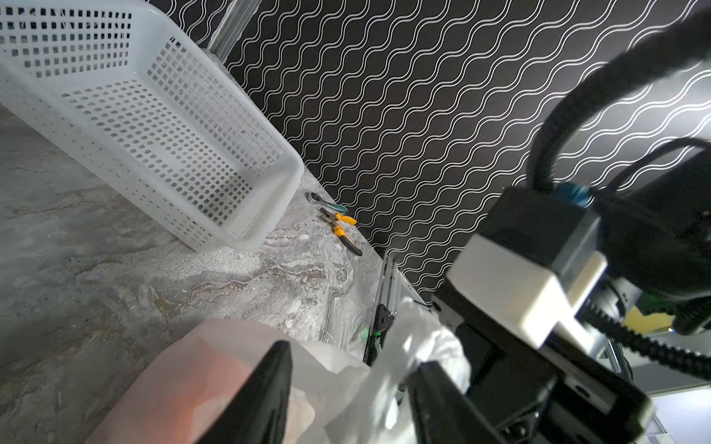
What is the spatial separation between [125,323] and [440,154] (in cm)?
65.6

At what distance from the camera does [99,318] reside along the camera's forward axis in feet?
0.855

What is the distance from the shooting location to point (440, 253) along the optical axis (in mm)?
777

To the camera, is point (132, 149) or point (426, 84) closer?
point (132, 149)

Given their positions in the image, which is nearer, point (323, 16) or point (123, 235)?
point (123, 235)

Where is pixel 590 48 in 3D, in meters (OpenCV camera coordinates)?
(0.459, -0.319, 0.497)

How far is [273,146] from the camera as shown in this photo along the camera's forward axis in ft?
1.596

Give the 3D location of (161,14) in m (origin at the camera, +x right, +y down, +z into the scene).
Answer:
(-0.306, -0.306, 0.383)

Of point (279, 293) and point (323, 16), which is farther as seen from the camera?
point (323, 16)

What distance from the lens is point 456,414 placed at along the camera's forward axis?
6.4 centimetres

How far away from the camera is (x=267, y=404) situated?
0.234 feet

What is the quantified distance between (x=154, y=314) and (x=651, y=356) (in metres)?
0.414

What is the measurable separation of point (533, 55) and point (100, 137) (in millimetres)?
720

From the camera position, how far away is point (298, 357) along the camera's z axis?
0.233 meters

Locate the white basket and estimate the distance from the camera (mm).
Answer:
(210, 151), 469 mm

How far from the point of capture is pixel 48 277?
0.244m

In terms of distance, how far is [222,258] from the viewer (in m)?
0.394
